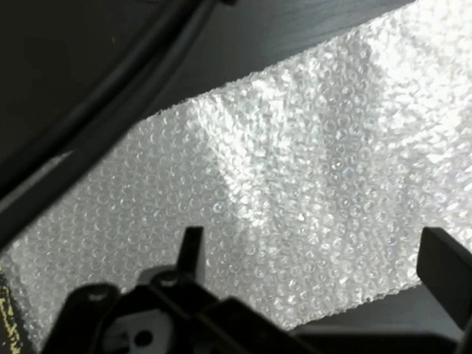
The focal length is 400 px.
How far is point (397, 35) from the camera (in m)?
0.329
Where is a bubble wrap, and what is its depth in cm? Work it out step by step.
Position in the image: (401, 131)
Edges: (256, 73), (340, 310)
Size in pixels = √((340 - 256)² + (310 - 73)²) = 251 px
True size ≈ 21.7 cm
Depth = focal length × true size / size in pixels = 400 × 21.7 / 251 = 34.6 cm
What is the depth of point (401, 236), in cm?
33.5
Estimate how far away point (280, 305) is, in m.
0.347
